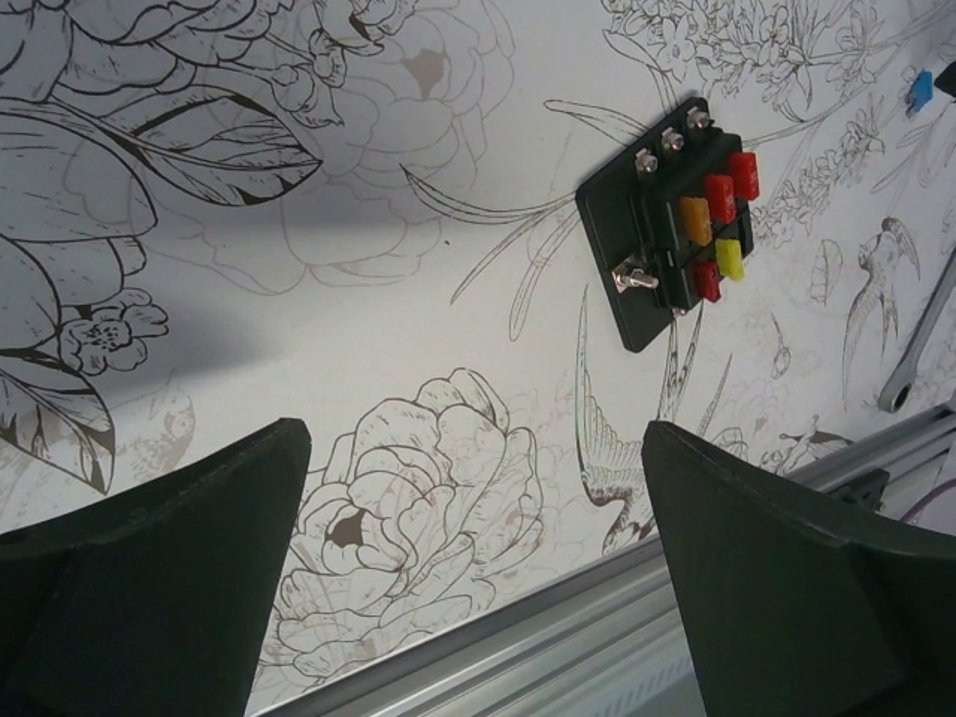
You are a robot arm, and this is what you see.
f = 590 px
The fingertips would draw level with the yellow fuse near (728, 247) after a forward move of 4.0 inches.
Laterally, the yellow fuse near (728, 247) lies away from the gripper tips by 4.2 inches right.
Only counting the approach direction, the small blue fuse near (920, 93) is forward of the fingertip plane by 9.7 inches.
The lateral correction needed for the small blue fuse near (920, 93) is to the right.
